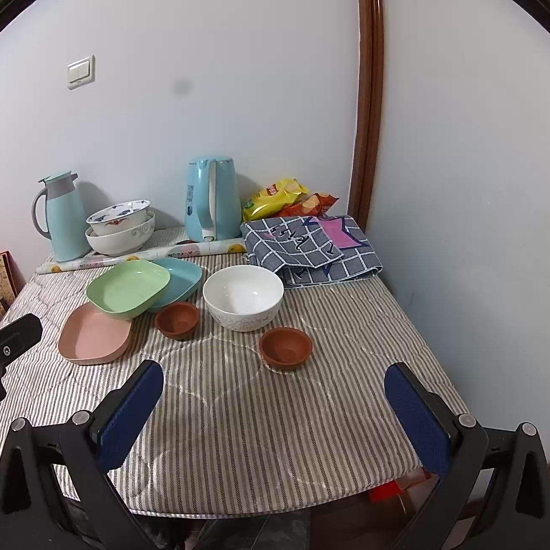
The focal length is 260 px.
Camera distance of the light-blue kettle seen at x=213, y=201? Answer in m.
Roughly 0.545 meters.
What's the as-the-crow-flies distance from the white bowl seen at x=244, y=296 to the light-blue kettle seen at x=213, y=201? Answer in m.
It comes to 0.248 meters.
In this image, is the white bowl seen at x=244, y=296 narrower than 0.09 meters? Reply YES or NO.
NO
